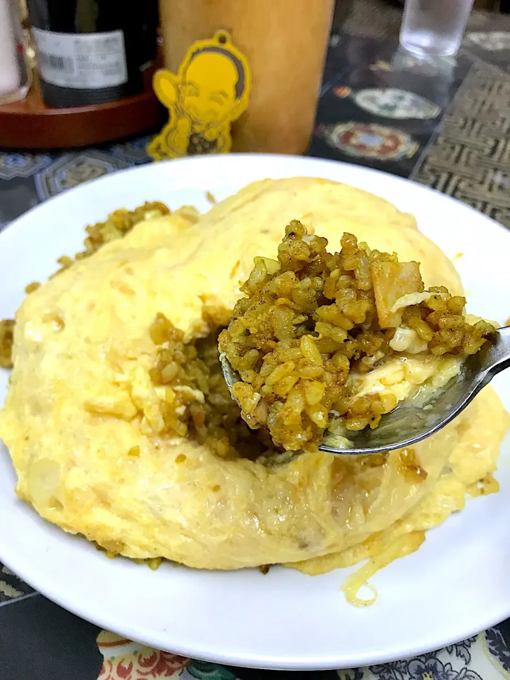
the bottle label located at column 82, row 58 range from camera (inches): 16.3
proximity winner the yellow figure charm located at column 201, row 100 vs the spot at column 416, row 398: spot at column 416, row 398
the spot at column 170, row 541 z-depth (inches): 11.1
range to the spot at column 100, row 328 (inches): 12.1
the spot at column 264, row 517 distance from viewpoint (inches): 11.3
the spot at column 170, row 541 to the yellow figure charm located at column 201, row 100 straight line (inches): 9.1
